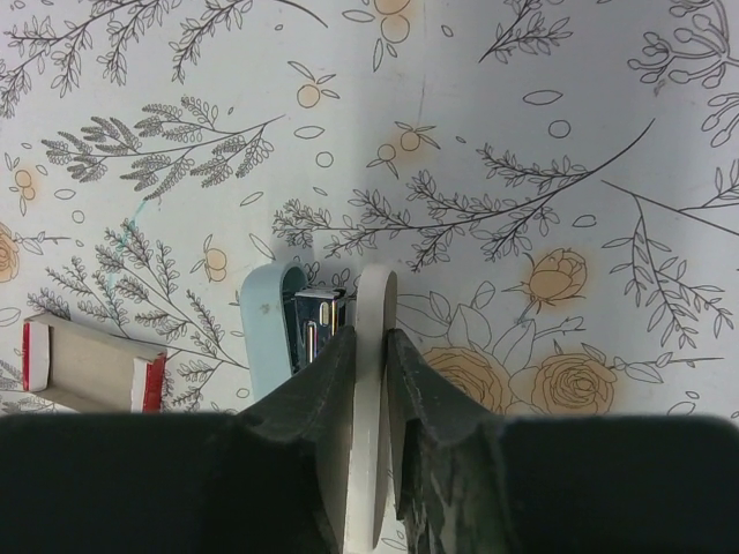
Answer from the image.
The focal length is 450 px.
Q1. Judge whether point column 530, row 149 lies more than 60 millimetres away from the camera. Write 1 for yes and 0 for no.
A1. 1

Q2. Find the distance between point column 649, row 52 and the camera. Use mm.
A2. 131 millimetres

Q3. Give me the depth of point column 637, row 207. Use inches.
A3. 6 inches

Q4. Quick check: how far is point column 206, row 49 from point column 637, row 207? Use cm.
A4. 16 centimetres

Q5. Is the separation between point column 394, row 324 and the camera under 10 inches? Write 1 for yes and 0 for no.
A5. 1

